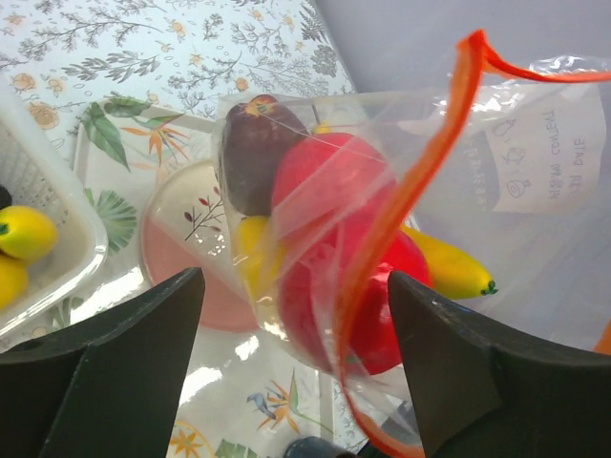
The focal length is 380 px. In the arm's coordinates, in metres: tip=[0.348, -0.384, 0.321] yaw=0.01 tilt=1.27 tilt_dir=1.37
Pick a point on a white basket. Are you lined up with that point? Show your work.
White basket: pixel (39, 180)
Spot straight below the gripper: (137, 326)
Gap right in the image ≈ -0.104 m
Gap up in the image ≈ 0.099 m
Image right, in the arm's axes = (cos(yaw), sin(yaw)) = (cos(0.01), sin(0.01)) = (1.000, 0.010)
Image up, in the arm's axes = (-sin(yaw), cos(yaw)) = (-0.010, 1.000)
Move = gap right · image right + gap up · image up = -0.104 · (1.000, 0.010) + 0.099 · (-0.010, 1.000) = (-0.105, 0.098) m
Target = tip + move = (0.348, -0.384) + (-0.105, 0.098) = (0.243, -0.286) m
Distance to move = √((-0.105)² + 0.098²) = 0.144 m
Lined up (within 0.02 m)? 0.144 ≥ 0.02, so no
